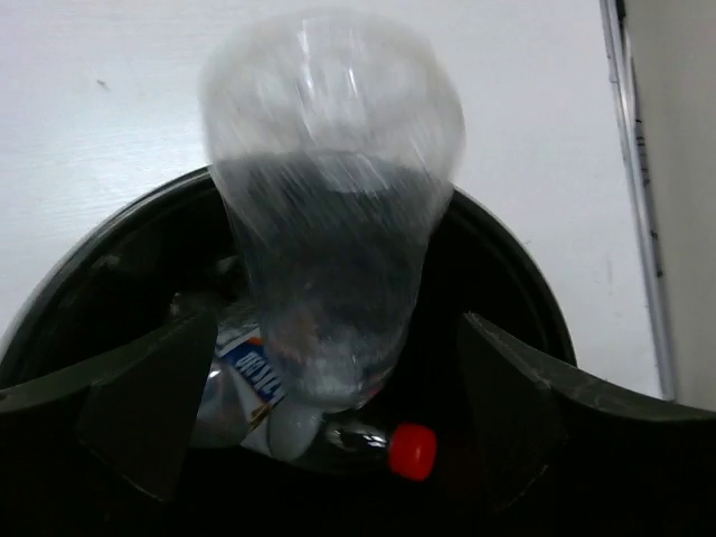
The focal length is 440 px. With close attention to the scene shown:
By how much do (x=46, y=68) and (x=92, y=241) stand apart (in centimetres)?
32.0

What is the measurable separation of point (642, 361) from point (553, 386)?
2.036 feet

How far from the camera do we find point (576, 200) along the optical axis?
1.796ft

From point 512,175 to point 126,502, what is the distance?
513mm

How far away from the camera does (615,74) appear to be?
578 mm

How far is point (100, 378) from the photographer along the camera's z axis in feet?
0.289

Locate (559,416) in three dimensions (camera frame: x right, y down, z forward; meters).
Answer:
(0.037, 0.025, 0.076)

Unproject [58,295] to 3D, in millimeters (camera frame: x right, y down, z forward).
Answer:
(-98, 8, 146)

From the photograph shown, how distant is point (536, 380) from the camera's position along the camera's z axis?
0.285 feet

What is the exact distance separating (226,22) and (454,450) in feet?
1.362

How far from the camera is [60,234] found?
37.1cm

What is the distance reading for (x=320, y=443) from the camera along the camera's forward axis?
0.907 ft

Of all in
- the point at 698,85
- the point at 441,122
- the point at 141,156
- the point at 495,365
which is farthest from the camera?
the point at 698,85

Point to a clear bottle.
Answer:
(336,201)

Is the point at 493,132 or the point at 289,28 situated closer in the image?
the point at 289,28

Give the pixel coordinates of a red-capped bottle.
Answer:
(412, 450)

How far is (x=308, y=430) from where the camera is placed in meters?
0.269

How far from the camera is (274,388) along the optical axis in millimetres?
259

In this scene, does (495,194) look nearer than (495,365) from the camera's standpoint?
No
